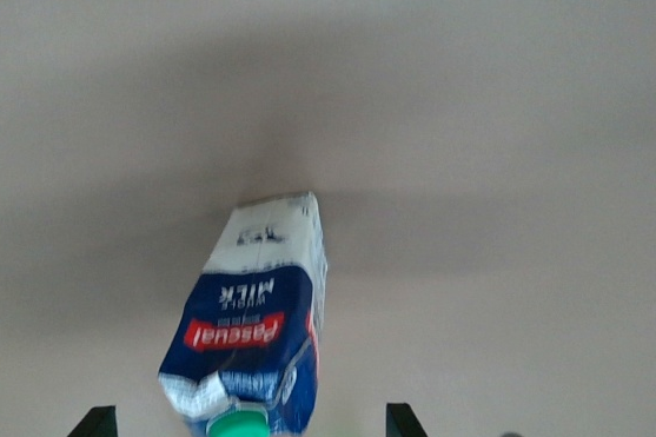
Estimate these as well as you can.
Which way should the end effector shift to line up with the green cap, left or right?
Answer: Left
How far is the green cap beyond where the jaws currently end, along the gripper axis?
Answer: 6.5 cm
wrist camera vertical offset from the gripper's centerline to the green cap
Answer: Down by 4.4 cm
